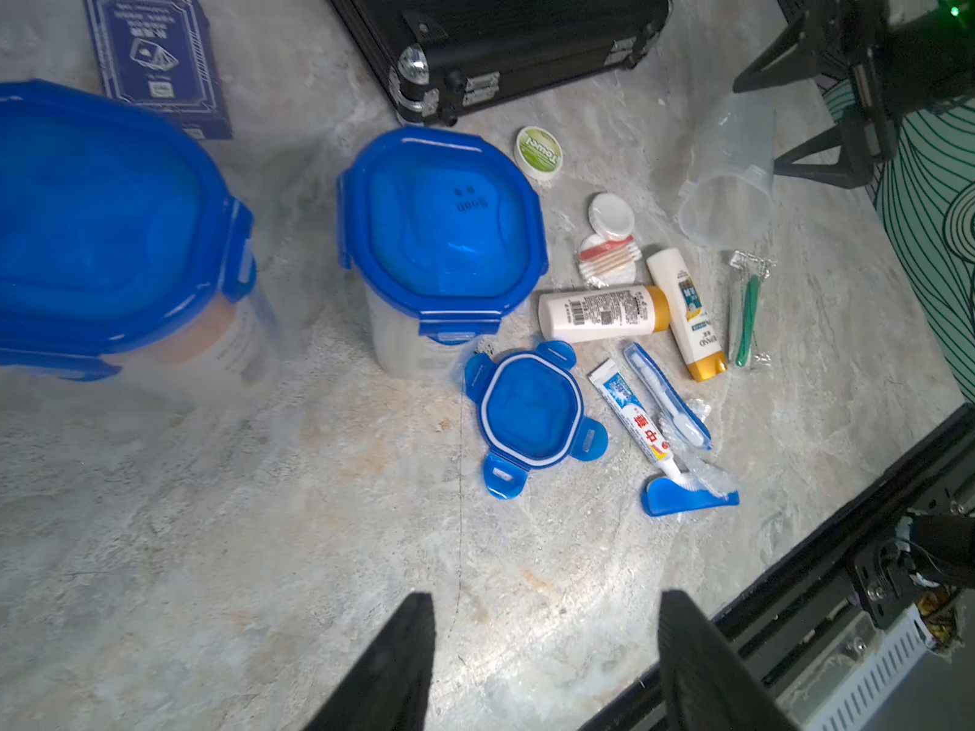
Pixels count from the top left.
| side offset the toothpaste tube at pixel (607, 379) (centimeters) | right: 5.5 |
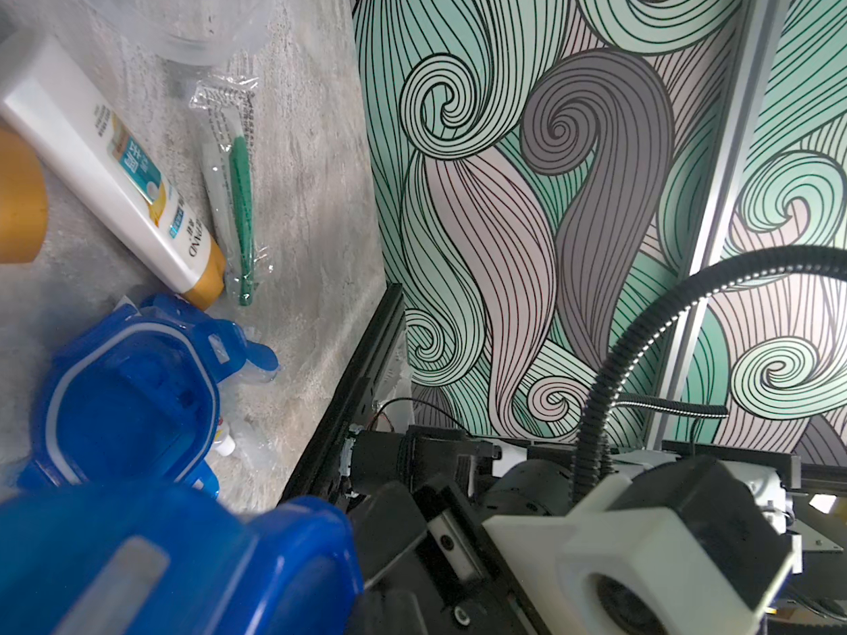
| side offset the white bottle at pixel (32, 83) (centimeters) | left: 11.1 |
